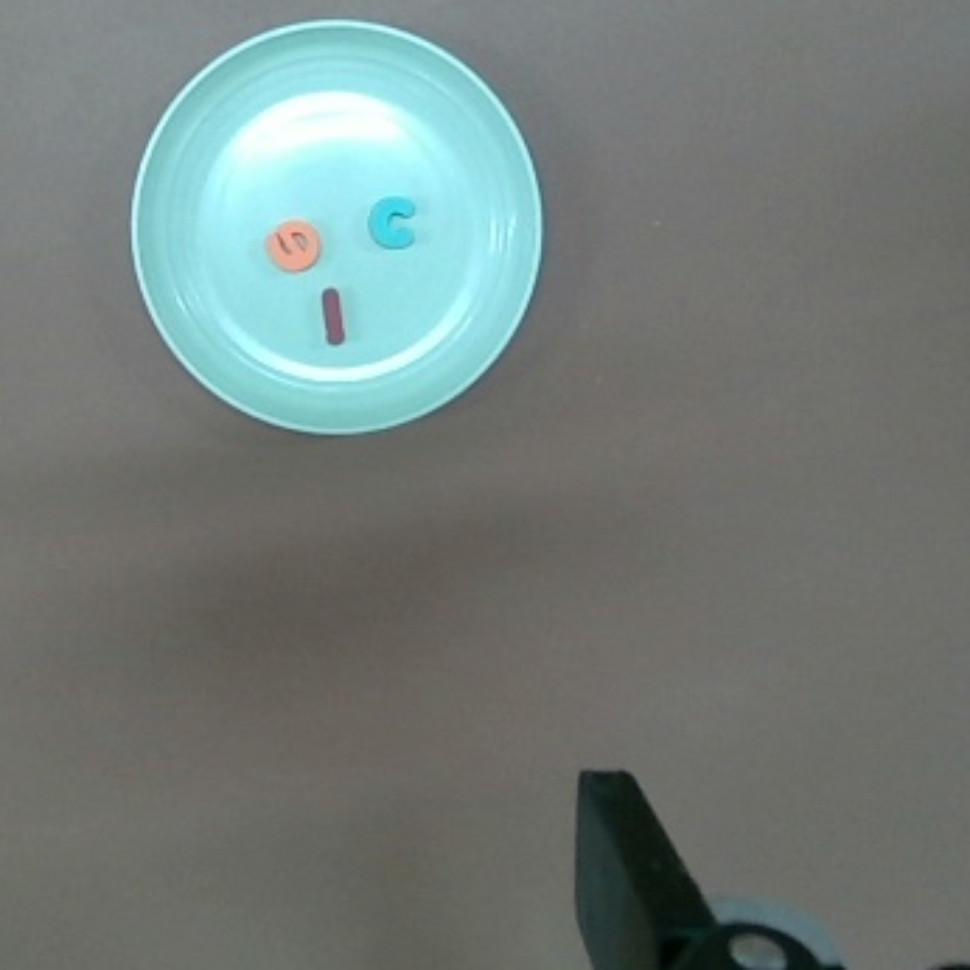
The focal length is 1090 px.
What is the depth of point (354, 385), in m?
0.548
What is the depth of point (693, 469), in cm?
57.0
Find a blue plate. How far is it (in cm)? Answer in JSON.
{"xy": [335, 197], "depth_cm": 53.8}
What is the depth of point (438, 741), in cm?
59.5
